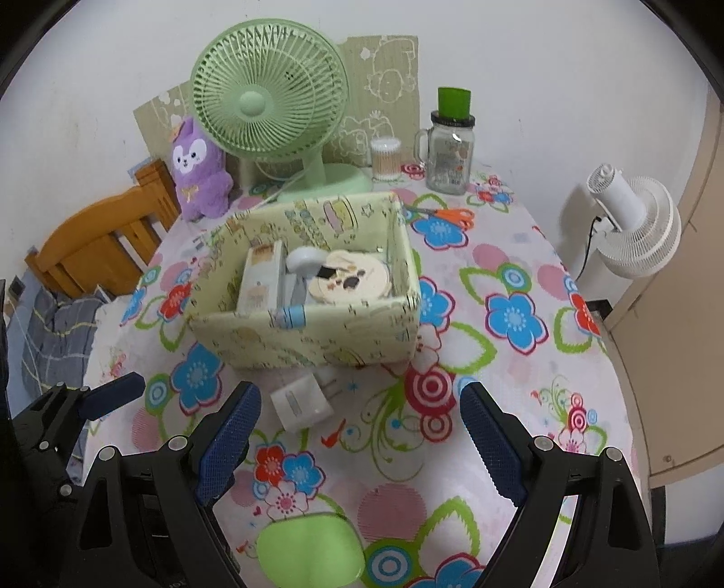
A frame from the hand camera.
Query: What's the depth to the surface at (450, 227)?
Result: I'd say 383 mm.
Query: Guess how far the surface at (261, 468) is from the lens.
Result: Somewhere near 217 mm.
Query: Would you say the surface at (278, 298) sits under 150 mm away from the camera?
Result: No
Query: Can you see whether the surface at (163, 115) or the surface at (360, 320) is farther from the camera?
Result: I think the surface at (163, 115).
Query: What's the distance to the surface at (261, 177) from the camera position?
Result: Approximately 532 mm.
Query: Quick sanity check: the surface at (179, 213) more than 400 mm out from the camera?
Result: Yes
Query: What's the distance between the surface at (360, 320) and the surface at (450, 227)?
Result: It comes to 259 mm.
Query: Give an estimate of the distance between the surface at (163, 115) and the surface at (179, 213).
Result: Roughly 246 mm in a straight line.
